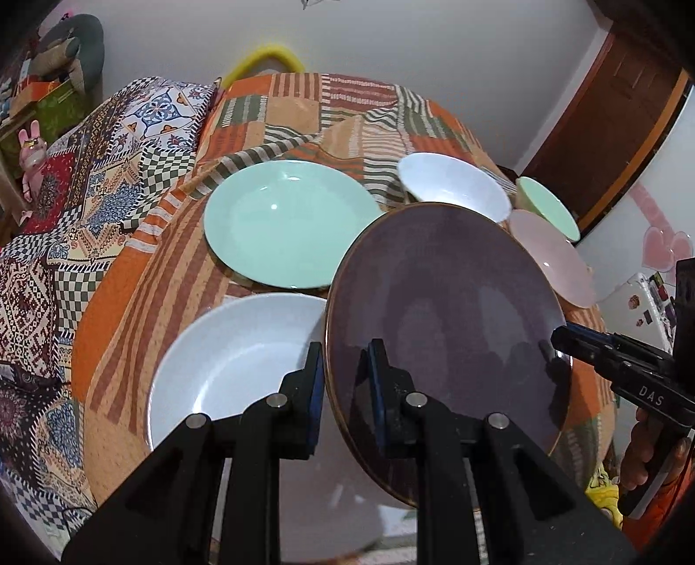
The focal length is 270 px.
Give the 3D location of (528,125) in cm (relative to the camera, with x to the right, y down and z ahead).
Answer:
(146.6, -127.3, 154.6)

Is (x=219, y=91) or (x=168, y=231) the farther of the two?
(x=219, y=91)

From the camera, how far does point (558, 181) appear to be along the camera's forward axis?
153.9 centimetres

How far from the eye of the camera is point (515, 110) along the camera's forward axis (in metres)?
1.42

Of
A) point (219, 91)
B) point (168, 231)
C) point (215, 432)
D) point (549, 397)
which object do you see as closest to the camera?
point (215, 432)

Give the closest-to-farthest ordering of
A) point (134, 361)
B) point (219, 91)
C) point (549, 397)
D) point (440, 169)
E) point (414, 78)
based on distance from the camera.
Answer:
1. point (549, 397)
2. point (134, 361)
3. point (440, 169)
4. point (219, 91)
5. point (414, 78)

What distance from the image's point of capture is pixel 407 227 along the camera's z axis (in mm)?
157

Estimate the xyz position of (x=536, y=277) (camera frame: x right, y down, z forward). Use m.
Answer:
(0.152, -0.004, 0.178)

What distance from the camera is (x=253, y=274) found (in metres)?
0.21

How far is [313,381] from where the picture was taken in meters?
0.09

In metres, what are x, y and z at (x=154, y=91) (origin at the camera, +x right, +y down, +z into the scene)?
(-0.434, -0.427, 0.368)

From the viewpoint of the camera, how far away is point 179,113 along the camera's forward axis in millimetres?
397

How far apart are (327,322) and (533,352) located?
0.15 meters

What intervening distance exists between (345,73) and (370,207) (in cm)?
128.3

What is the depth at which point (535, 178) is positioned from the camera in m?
1.77

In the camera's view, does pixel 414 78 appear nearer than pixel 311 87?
No

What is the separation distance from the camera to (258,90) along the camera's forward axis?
48.2 centimetres

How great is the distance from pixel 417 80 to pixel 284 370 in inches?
64.67

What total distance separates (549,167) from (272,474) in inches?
97.81

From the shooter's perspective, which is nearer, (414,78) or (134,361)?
(134,361)

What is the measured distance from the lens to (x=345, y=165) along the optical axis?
35.8cm

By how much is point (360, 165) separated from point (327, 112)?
0.28 m

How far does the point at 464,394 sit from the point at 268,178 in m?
0.29
